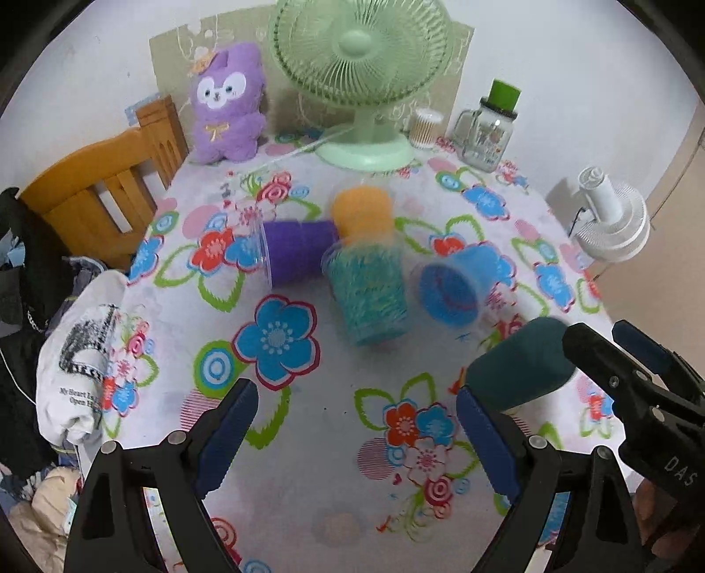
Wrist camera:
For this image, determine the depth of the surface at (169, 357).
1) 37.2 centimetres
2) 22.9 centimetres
2
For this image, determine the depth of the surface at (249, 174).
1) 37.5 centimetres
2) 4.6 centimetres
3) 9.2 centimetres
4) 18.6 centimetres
1
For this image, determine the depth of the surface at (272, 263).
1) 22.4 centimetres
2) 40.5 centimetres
1
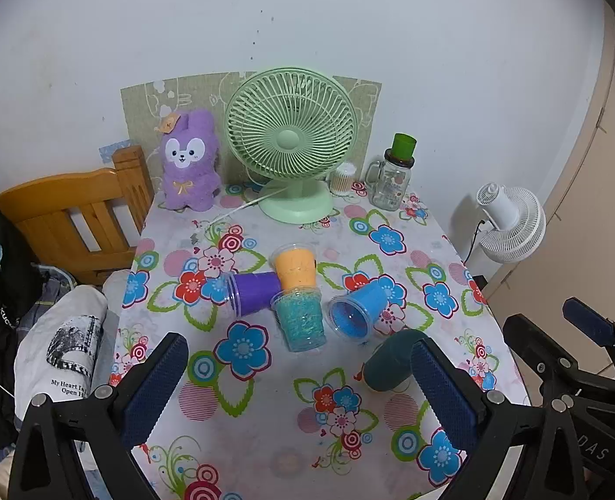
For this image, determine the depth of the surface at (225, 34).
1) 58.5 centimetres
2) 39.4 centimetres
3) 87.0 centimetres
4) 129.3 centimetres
2
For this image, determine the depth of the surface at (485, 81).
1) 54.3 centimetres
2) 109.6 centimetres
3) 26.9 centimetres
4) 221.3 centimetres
1
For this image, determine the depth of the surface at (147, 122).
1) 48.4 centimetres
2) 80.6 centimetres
1
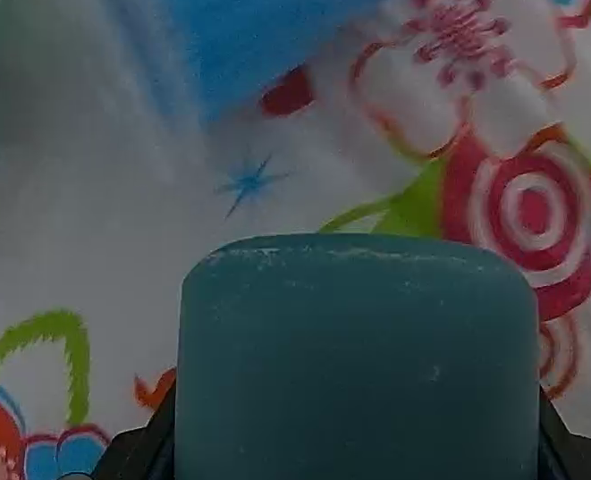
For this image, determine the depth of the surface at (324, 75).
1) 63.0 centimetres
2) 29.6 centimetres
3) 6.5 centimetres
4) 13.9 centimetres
4
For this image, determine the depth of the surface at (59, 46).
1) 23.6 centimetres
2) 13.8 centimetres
2
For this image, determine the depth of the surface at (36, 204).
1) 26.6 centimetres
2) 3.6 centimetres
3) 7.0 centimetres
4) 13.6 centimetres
4
